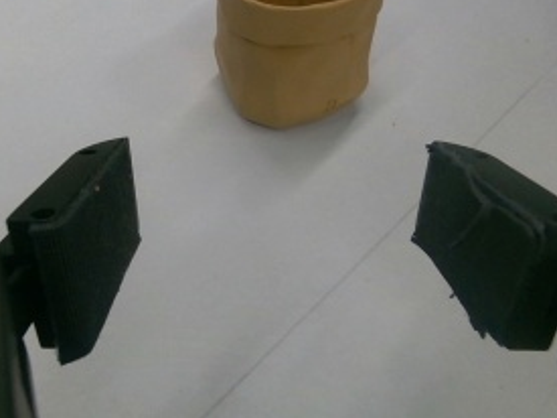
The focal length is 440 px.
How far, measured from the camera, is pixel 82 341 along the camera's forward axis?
0.268ft

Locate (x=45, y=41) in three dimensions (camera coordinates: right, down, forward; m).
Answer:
(-0.146, -0.105, 0.265)

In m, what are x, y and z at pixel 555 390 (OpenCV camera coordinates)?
(0.115, 0.075, 0.188)

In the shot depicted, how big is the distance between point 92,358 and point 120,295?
0.028 meters

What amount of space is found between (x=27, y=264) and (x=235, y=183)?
0.154 meters

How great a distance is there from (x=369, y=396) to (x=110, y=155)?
143mm

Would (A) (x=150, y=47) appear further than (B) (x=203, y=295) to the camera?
Yes

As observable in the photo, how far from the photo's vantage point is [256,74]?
21.1 centimetres

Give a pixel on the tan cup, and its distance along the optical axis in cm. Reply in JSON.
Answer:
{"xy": [296, 37], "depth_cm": 19.0}

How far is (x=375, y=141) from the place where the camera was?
24.6 centimetres

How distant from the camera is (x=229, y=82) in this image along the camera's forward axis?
231mm

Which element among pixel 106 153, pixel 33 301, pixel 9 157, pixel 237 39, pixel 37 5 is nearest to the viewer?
pixel 33 301

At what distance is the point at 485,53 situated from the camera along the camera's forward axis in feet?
0.947

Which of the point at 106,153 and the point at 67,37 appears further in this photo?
the point at 67,37

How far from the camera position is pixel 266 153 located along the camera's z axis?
237 mm

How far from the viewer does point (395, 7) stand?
1.003 ft

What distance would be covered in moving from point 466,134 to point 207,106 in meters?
0.147

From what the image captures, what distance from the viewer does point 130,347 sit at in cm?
18.1
